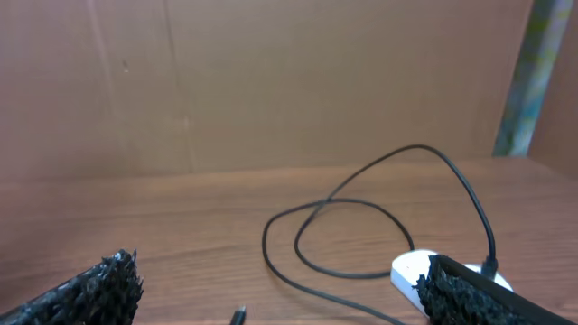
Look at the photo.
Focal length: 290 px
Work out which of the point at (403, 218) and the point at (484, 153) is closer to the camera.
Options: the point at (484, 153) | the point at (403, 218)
the point at (403, 218)
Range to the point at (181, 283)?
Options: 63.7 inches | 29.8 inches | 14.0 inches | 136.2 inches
14.0 inches
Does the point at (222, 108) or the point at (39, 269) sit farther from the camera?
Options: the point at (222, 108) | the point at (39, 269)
the point at (222, 108)
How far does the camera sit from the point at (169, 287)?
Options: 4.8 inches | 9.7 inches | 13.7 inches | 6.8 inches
13.7 inches
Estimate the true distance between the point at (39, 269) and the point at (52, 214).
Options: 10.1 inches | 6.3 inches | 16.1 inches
6.3 inches
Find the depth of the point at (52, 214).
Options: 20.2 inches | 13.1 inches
20.2 inches
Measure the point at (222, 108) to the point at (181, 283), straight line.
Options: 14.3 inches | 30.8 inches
14.3 inches
